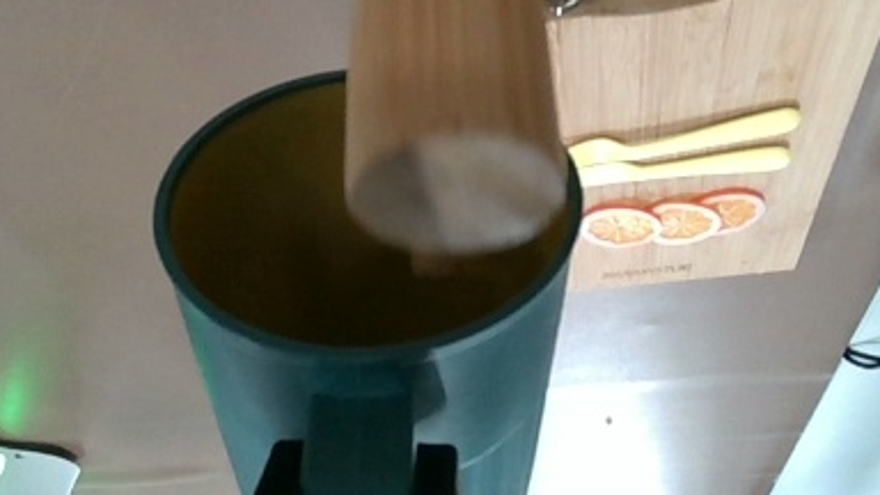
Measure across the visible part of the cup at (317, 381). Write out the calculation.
Physical size ≈ 7.0 cm
Edge pixels: (195, 358), (540, 425)
Size in the image = √((540 − 195)² + (425 − 358)²) = 351 px
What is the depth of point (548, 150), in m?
0.093
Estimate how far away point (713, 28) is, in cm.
47.3
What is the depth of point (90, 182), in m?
0.615
